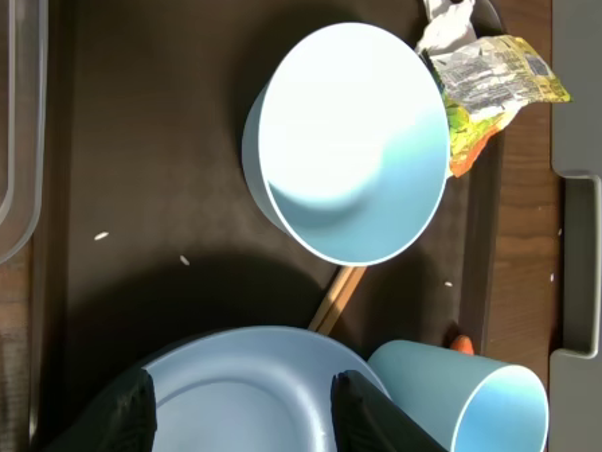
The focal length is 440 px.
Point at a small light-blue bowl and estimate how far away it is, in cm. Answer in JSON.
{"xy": [346, 131], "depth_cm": 26.1}
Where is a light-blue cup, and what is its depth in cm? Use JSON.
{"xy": [438, 378], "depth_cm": 23.9}
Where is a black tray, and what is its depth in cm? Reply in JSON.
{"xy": [164, 62], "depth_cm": 22.2}
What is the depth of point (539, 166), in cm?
35.9
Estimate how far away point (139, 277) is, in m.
0.224
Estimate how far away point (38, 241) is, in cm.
20.3
